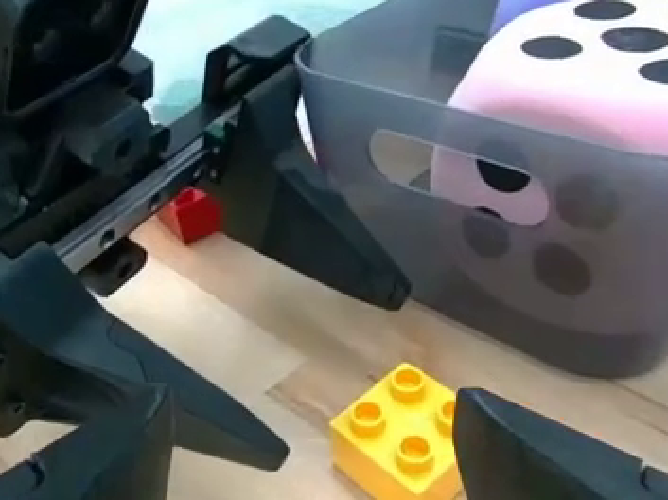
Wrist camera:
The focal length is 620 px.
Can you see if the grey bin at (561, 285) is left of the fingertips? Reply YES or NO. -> NO
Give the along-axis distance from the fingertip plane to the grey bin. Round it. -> Approx. 7 cm
